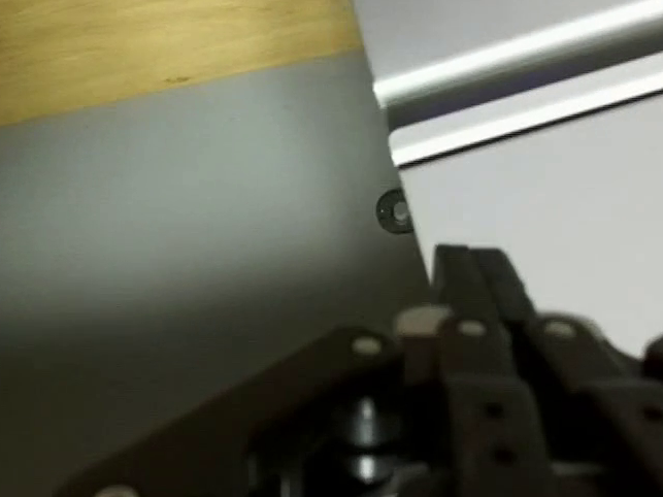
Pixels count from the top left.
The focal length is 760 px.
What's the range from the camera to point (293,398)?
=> 10.7 cm.
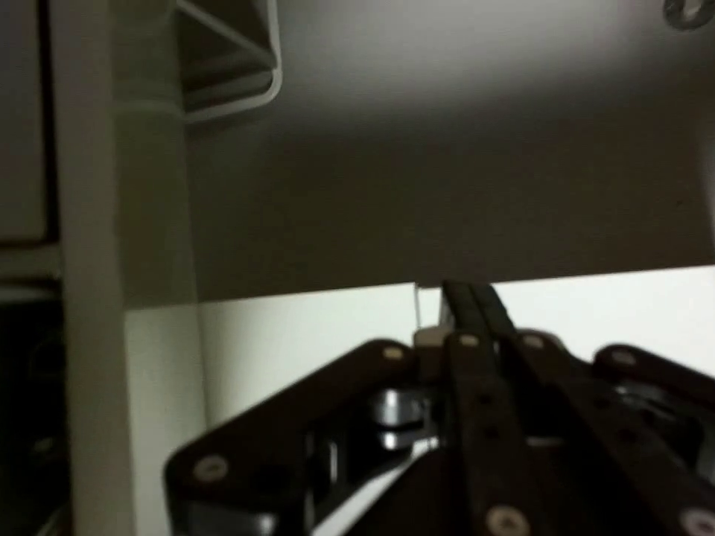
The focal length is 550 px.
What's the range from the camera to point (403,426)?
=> 12.3 cm.
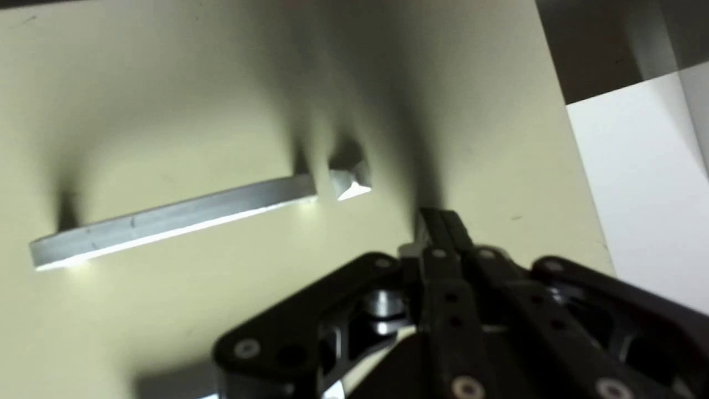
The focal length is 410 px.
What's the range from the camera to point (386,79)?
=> 17.9 cm.
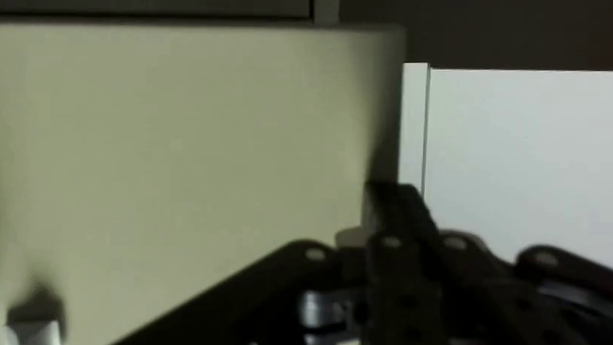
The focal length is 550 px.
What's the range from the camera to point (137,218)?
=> 16.7 cm.
